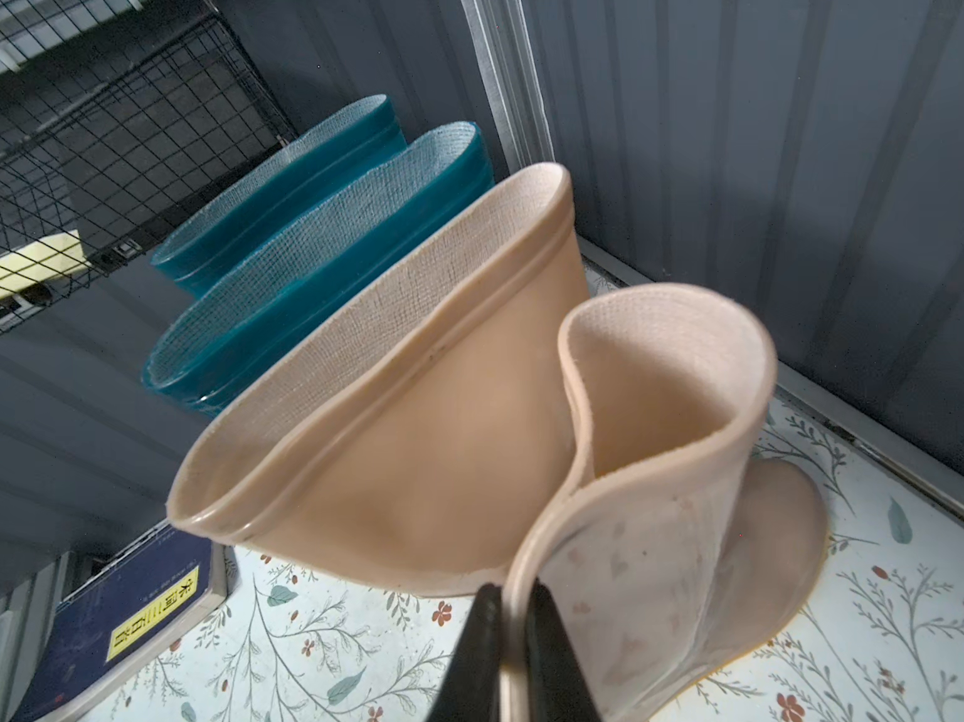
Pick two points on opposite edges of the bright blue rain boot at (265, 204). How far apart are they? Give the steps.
Actual size ≈ 15.8 cm
Edges: (168, 275), (394, 111)
Size in pixels = sqrt((394 - 168)^2 + (275 - 111)^2) = 279 px
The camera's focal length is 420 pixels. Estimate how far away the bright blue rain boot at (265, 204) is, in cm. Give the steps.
Distance = focal length * actual size / size in pixels = 420 * 15.8 / 279 = 23.8 cm
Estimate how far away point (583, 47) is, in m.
0.39
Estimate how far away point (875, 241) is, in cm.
27.0
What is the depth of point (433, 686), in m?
0.31
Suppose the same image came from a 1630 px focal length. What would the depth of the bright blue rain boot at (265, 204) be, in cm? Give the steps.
Distance = focal length * actual size / size in pixels = 1630 * 15.8 / 279 = 92.3 cm
